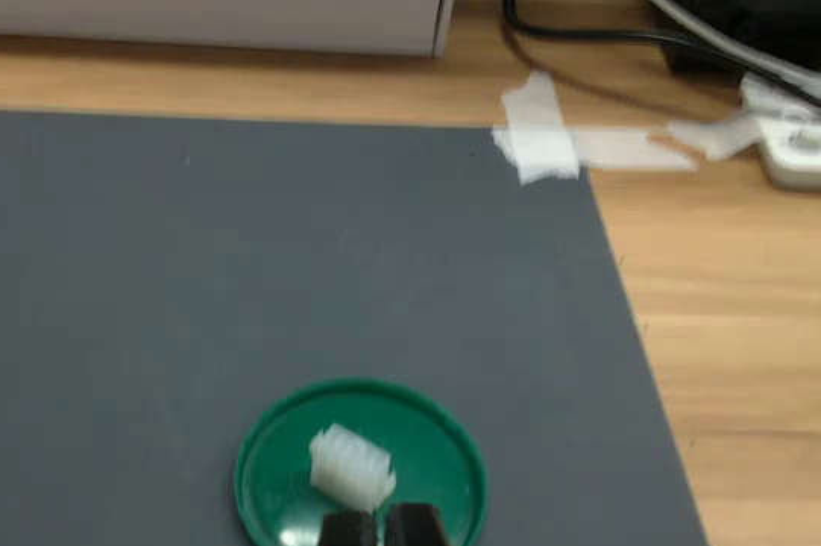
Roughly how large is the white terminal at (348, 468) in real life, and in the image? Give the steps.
Actual size ≈ 3.2 cm
Opposite edges: (309, 446), (391, 493)
Size in the image = √((391 − 309)² + (493 − 446)²) = 95 px
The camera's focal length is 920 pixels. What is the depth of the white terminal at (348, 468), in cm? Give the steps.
Depth = focal length × actual size / size in the image = 920 × 3.2 / 95 = 31.0 cm
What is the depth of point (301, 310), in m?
0.381
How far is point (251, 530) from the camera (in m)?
0.302
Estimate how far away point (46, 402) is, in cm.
34.4
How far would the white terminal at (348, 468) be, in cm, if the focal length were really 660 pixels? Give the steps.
Depth = focal length × actual size / size in the image = 660 × 3.2 / 95 = 22.2 cm
